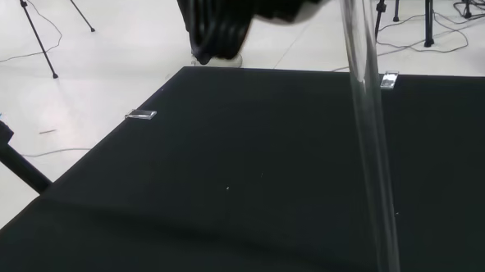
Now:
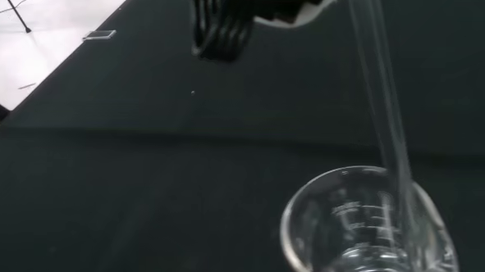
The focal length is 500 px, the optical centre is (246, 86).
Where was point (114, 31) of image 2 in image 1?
[154, 112]
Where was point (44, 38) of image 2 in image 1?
[70, 86]
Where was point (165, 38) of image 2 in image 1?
[202, 126]
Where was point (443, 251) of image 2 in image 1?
out of view
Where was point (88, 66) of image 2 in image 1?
[128, 146]
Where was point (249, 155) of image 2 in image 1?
[278, 264]
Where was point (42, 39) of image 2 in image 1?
[68, 87]
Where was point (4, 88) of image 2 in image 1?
[25, 131]
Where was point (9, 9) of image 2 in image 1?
[40, 53]
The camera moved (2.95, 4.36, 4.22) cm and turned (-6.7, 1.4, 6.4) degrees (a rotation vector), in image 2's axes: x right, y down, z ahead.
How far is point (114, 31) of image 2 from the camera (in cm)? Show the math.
Same point in image 1: (154, 112)
Lens distortion: small
Corrected for the turn = (154, 112) rotated by (6.7, -1.4, -6.4) degrees = (142, 64)
Shift in y = 64 − 31 = 33 px
Pixels from centre = 64 − 86 = -22 px
Depth = (focal length × move down − pixels from centre × move ahead) ÷ shift = (500 × 4.36 − (-22) × 4.22) ÷ 33 = (2180 − (-92.84)) ÷ 33 = 2272.84 ÷ 33 = 68.9 cm
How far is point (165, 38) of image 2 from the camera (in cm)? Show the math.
Same point in image 1: (202, 126)
Lens distortion: small
Corrected for the turn = (202, 126) rotated by (6.7, -1.4, -6.4) degrees = (191, 73)
Shift in y = 73 − 38 = 35 px
Pixels from centre = 73 − 86 = -13 px
Depth = (focal length × move down − pixels from centre × move ahead) ÷ shift = (500 × 4.36 − (-13) × 4.22) ÷ 35 = (2180 − (-54.86)) ÷ 35 = 2234.86 ÷ 35 = 63.9 cm
